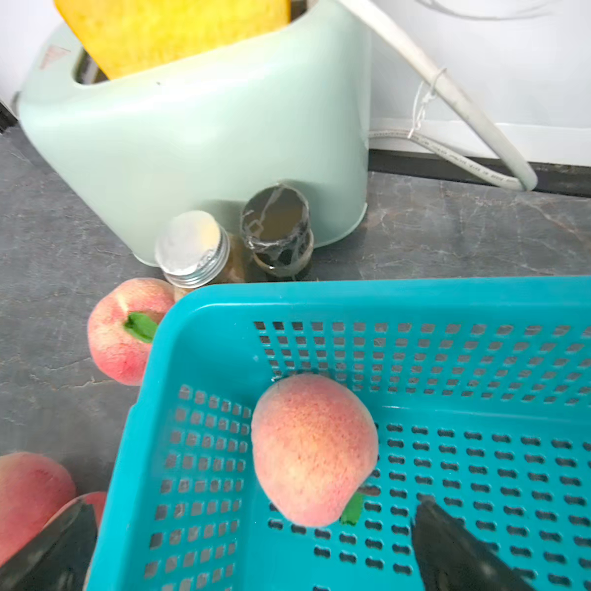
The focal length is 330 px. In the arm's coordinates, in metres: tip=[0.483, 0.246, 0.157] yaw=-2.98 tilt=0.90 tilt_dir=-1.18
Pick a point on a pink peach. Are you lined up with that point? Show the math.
Pink peach: at (314, 440)
Spot straight below the gripper: (299, 466)
Gap right in the image ≈ 0.009 m
Gap up in the image ≈ 0.012 m
Image right, in the arm's axes = (cos(yaw), sin(yaw)) = (cos(-2.98), sin(-2.98)) = (-0.987, -0.161)
Image up, in the arm's axes = (-sin(yaw), cos(yaw)) = (0.161, -0.987)
Move = gap right · image right + gap up · image up = 0.009 · (-0.987, -0.161) + 0.012 · (0.161, -0.987) = (-0.007, -0.013) m
New position = tip + move = (0.483, 0.246) + (-0.007, -0.013) = (0.476, 0.233) m
Distance to move = √((-0.007)² + (-0.013)²) = 0.015 m
Lined up (within 0.02 m)? 0.015 < 0.02, so yes
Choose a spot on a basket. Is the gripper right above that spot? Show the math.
Basket: at (547, 395)
Spot straight below the gripper: (299, 466)
Gap right in the image ≈ 0.136 m
Gap up in the image ≈ 0.035 m
Image right, in the arm's axes = (cos(yaw), sin(yaw)) = (cos(-2.98), sin(-2.98)) = (-0.987, -0.161)
Image up, in the arm's axes = (-sin(yaw), cos(yaw)) = (0.161, -0.987)
Move = gap right · image right + gap up · image up = 0.136 · (-0.987, -0.161) + 0.035 · (0.161, -0.987) = (-0.129, -0.056) m
New position = tip + move = (0.483, 0.246) + (-0.129, -0.056) = (0.354, 0.190) m
Distance to move = √((-0.129)² + (-0.056)²) = 0.141 m
Lined up (within 0.02 m)? 0.141 ≥ 0.02, so no
